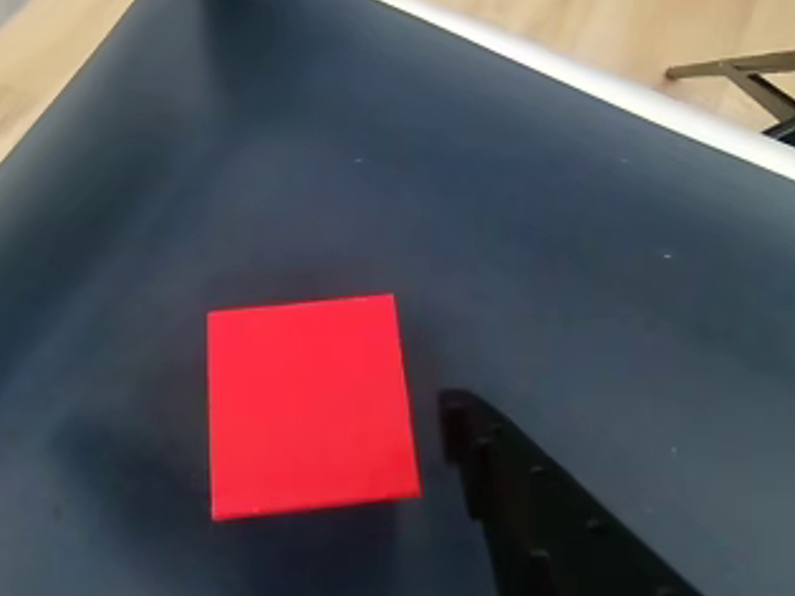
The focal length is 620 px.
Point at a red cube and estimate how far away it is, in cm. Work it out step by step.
Location: (311, 405)
Edge pixels: (295, 304), (316, 507)
Size in the image = √((316 - 295)² + (507 - 304)²) = 204 px
True size ≈ 2.9 cm
Distance = focal length · true size / size in the image = 620 · 2.9 / 204 = 8.8 cm
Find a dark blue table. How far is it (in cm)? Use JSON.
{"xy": [680, 266], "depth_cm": 12.7}
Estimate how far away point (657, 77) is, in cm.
100.6
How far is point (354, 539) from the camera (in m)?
0.11
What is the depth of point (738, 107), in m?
0.97
